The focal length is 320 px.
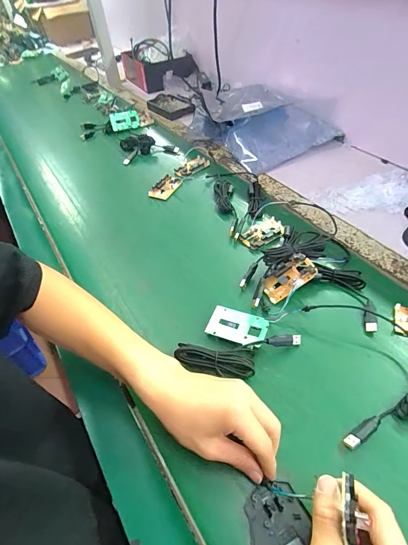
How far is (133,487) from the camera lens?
330 mm

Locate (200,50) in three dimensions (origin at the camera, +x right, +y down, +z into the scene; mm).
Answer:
(-12, -754, 1097)

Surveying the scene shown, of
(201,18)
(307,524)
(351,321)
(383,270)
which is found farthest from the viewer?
(201,18)

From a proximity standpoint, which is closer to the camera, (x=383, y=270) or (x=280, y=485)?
(x=280, y=485)

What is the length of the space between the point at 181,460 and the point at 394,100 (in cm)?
100.4

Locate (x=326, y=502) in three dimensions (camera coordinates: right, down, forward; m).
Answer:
(0.092, 0.172, 0.242)

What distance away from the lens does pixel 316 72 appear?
3.220 ft

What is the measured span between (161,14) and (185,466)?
5.702ft

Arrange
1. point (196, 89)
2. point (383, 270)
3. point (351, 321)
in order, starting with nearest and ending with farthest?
point (351, 321) < point (383, 270) < point (196, 89)

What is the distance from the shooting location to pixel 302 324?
1.464ft

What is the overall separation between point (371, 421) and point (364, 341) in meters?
0.11

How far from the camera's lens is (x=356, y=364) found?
0.40 metres

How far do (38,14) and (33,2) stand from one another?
7.9 cm

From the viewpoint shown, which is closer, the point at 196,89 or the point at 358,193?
the point at 358,193

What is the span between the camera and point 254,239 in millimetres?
569

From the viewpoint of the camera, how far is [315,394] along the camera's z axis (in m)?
0.38

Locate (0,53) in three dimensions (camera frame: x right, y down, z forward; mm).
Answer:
(-1243, -1335, 1971)

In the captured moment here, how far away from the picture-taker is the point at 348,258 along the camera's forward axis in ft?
1.70

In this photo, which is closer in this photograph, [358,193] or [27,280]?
[27,280]

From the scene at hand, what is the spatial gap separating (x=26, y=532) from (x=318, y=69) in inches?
46.40

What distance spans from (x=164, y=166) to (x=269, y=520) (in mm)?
734

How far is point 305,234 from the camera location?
0.56 metres

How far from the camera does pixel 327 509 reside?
23.8 centimetres
